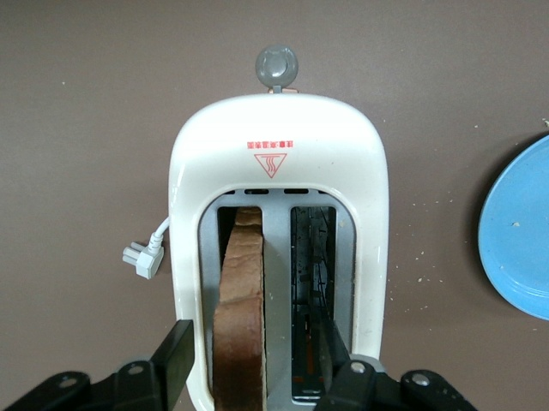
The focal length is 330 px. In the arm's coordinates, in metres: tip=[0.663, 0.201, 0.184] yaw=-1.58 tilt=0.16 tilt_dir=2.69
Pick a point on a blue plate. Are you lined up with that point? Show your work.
Blue plate: pixel (513, 230)
Going straight down, the gripper lands at: (256, 334)
Gap right in the image ≈ 0.234 m
Gap up in the image ≈ -0.004 m
Image right, in the arm's axes = (cos(yaw), sin(yaw)) = (cos(-1.58), sin(-1.58)) = (-0.009, -1.000)
Image up, in the arm's axes = (-sin(yaw), cos(yaw)) = (1.000, -0.009)
Move = gap right × image right + gap up × image up = 0.234 × (-0.009, -1.000) + (-0.004) × (1.000, -0.009) = (-0.006, -0.234) m
Target = tip + move = (0.663, 0.201) + (-0.006, -0.234) = (0.657, -0.033) m
Distance to move = √((-0.006)² + (-0.234)²) = 0.234 m
Lined up (within 0.02 m)? 0.234 ≥ 0.02, so no
